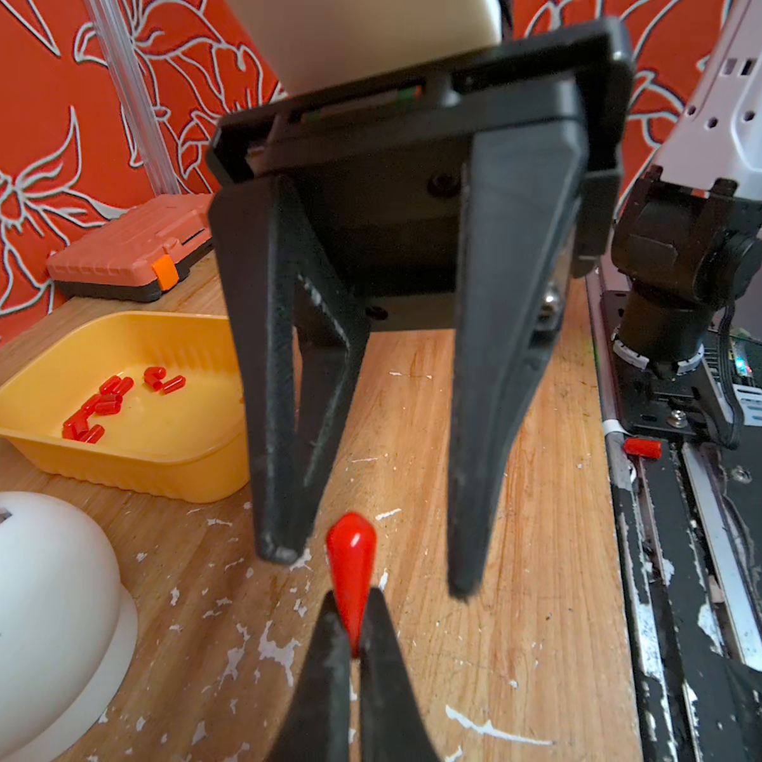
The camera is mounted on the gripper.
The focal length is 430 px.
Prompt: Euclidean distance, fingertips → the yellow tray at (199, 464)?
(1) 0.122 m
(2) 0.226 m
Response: (2)

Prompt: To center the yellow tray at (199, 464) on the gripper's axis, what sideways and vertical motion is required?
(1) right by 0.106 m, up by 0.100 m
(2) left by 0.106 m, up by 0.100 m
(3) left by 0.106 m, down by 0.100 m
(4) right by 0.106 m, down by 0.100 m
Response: (3)

